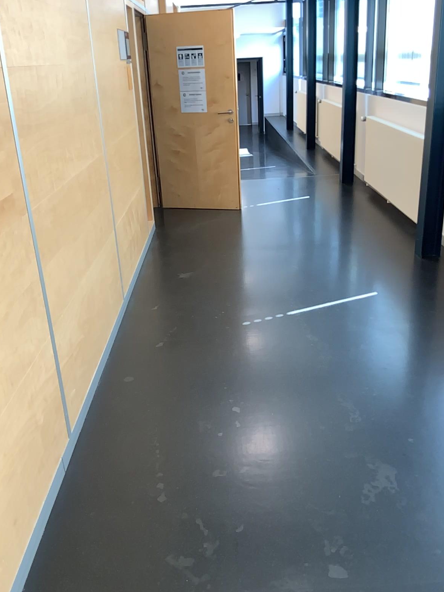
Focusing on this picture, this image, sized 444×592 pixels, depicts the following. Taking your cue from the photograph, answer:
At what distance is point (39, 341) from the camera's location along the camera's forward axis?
222 cm

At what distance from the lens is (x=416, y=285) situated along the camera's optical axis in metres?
4.28

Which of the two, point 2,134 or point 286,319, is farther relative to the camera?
point 286,319

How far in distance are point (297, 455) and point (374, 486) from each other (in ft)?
1.15

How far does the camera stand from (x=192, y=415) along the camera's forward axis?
2.83m

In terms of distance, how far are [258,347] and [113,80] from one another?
2090 mm

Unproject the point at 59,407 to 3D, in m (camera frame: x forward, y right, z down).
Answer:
(2.42, -0.65, 0.45)

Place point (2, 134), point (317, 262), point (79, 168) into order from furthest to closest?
point (317, 262) > point (79, 168) > point (2, 134)

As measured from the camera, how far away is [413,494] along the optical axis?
223 cm

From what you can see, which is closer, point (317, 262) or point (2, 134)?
point (2, 134)

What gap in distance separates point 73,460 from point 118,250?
1.77 m

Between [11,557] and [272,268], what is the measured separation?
3223 millimetres

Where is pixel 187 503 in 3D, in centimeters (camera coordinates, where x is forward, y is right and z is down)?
(227, -13, 79)

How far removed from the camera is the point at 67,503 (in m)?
2.29

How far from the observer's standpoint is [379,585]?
73.1 inches

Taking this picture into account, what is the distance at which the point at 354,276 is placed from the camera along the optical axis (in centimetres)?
449

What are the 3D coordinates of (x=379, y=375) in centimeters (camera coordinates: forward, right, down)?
(309, 81, 41)

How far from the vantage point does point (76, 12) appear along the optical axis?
3121 millimetres

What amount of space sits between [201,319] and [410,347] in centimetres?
132

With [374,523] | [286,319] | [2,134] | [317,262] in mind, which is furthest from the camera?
[317,262]

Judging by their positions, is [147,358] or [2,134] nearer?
[2,134]

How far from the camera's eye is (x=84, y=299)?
2993mm

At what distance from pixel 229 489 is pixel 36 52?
6.11 feet
